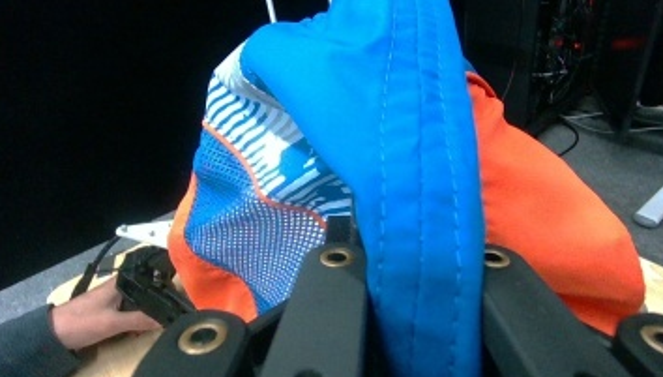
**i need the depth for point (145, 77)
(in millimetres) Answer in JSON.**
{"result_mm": 1272}

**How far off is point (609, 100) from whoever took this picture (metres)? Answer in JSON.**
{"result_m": 1.713}

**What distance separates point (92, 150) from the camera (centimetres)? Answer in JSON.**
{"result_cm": 130.5}

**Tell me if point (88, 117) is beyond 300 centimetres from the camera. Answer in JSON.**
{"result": false}

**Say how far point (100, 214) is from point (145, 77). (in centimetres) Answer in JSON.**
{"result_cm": 51.3}

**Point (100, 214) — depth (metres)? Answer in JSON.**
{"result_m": 1.438}

